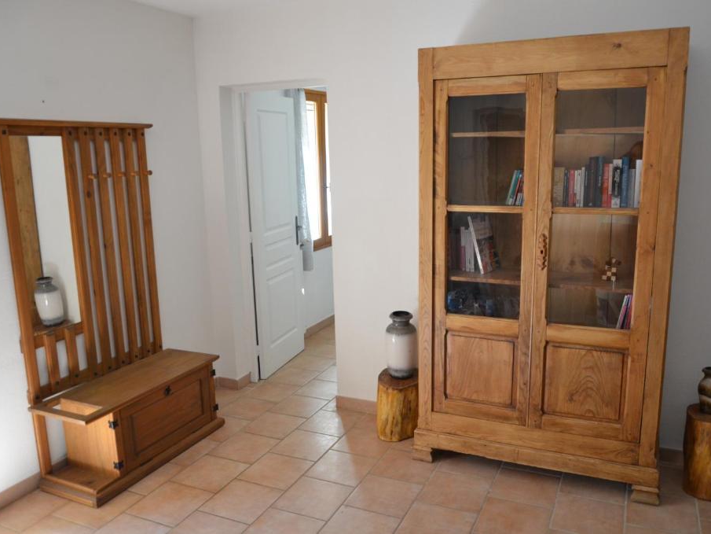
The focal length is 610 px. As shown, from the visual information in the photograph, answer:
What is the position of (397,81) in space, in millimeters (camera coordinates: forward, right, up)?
(3495, 243, 1064)

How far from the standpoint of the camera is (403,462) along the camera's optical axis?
3.32 meters

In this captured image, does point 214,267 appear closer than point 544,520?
No

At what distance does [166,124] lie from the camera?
3.85m

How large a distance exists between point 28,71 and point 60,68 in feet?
0.65

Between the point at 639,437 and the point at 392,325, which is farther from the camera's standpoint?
the point at 392,325

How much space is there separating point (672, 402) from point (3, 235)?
346cm

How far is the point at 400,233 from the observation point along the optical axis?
3.65 metres

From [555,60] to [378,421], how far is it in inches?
85.1

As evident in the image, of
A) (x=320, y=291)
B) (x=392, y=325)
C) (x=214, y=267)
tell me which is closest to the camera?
(x=392, y=325)

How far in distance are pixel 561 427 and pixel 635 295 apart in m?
0.74

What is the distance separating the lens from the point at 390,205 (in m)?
3.65

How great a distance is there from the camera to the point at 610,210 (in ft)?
9.13

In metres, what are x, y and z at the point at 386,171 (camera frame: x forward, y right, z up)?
(3.62, 0.19, 0.57)

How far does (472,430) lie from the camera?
3167mm

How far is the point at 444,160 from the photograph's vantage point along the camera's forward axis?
2991mm

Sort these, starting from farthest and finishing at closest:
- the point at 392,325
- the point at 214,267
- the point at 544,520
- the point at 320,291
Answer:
the point at 320,291 → the point at 214,267 → the point at 392,325 → the point at 544,520

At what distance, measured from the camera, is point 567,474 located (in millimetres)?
3151

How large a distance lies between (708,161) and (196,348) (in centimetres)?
326

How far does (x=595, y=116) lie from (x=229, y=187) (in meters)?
2.42

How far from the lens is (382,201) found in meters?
3.67

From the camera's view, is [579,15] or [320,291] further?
[320,291]

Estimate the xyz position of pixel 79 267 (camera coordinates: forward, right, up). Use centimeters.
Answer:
(324, -147, 0)
